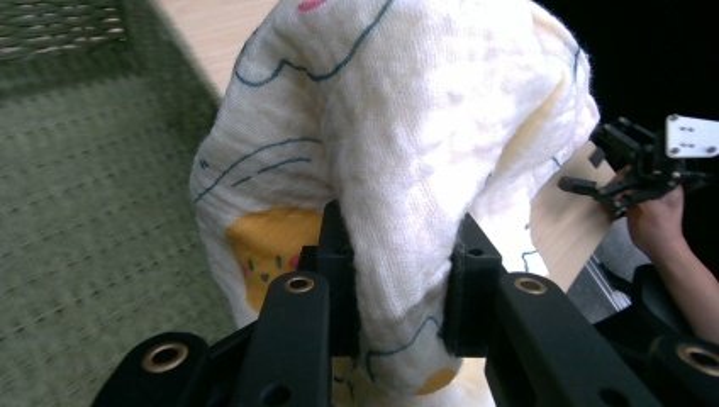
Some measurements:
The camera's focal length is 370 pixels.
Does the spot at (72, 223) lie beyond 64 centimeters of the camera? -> no
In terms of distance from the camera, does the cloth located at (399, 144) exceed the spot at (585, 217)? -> no
